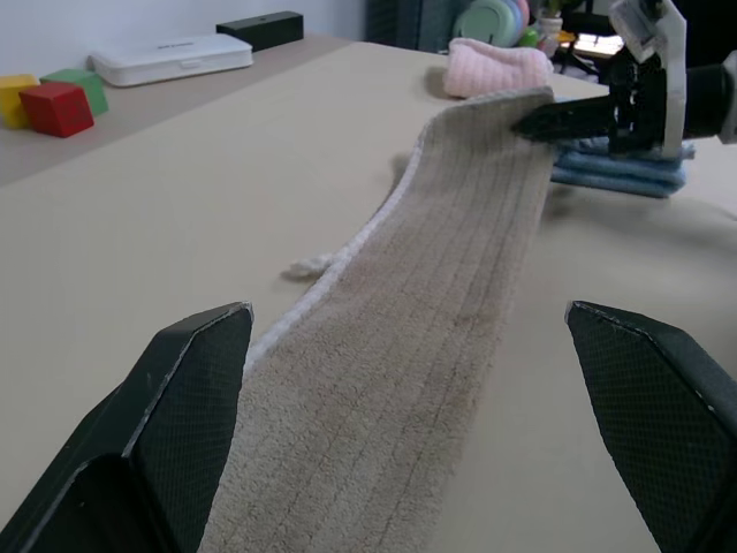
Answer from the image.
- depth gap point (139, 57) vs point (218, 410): 48.2 cm
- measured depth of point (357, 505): 16.1 cm
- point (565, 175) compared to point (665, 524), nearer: point (665, 524)
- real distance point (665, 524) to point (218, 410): 7.3 cm
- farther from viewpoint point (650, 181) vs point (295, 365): point (650, 181)
